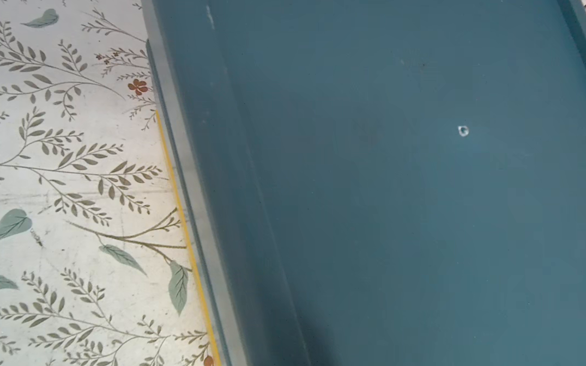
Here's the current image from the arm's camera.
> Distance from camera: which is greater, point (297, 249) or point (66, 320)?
point (66, 320)
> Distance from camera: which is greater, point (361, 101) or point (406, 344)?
point (361, 101)
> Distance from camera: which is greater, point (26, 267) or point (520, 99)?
point (26, 267)
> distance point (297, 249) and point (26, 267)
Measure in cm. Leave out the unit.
26.0
